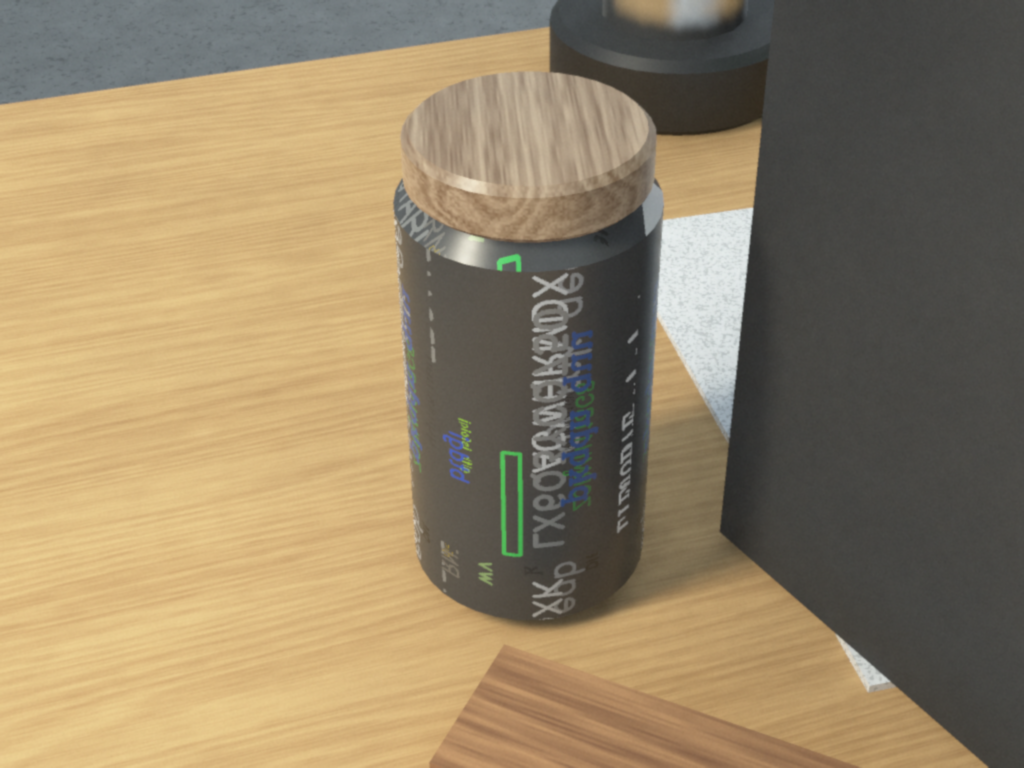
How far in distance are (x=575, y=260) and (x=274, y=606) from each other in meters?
0.148

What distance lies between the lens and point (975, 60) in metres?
0.305

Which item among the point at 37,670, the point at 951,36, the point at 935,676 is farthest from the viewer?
the point at 37,670

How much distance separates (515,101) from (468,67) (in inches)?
13.45

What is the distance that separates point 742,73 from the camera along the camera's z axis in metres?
0.635

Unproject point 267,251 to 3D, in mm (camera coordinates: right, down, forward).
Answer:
(-94, -51, 581)

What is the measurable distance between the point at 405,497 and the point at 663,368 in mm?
107

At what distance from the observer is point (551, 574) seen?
16.11 inches

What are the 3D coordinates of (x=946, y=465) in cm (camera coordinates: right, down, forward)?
(10.2, 1.9, 35.6)

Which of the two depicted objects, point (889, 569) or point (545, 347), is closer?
point (545, 347)

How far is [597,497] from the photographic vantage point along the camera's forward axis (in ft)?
1.307

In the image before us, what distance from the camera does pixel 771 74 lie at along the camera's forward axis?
359mm

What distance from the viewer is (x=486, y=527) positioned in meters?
0.401

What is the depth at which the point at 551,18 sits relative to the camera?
672 mm

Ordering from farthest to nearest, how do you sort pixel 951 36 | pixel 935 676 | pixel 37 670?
pixel 37 670, pixel 935 676, pixel 951 36

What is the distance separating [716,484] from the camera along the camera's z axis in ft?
1.550

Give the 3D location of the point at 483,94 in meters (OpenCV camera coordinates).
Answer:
(-0.007, -0.072, 0.376)

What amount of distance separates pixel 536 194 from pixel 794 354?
9.1cm

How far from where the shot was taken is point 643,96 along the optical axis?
2.094 ft

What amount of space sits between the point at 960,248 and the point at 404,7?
245.0 cm

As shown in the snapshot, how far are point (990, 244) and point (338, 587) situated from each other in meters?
0.211

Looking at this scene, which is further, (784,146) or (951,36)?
(784,146)
